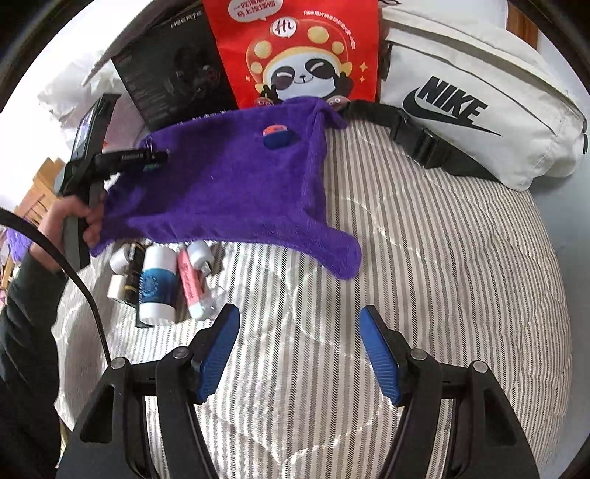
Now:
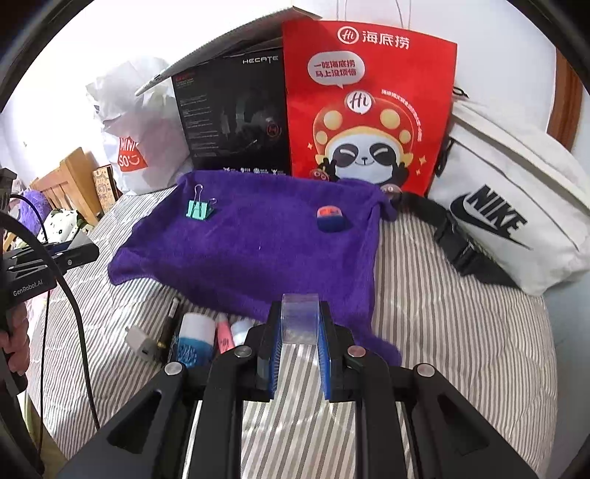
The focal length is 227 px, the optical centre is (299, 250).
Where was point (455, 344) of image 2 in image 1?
[430, 235]
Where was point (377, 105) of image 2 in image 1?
[302, 25]
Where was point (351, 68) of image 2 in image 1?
[270, 1]
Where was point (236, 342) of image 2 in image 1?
[192, 263]
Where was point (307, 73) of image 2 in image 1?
[229, 16]
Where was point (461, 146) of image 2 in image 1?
[401, 46]
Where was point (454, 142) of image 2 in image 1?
[392, 44]
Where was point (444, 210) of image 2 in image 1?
[395, 108]
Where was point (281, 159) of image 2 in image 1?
[228, 102]
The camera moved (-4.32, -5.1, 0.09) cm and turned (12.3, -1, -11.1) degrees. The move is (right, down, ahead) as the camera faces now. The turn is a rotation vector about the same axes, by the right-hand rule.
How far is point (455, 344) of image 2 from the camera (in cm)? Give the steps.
In image 1: (430, 235)
Lens distortion: too large to triangulate
Depth ≈ 18.8 cm
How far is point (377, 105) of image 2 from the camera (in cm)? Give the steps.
In image 1: (302, 25)
Lens distortion: too large to triangulate
Depth ≈ 24.4 cm
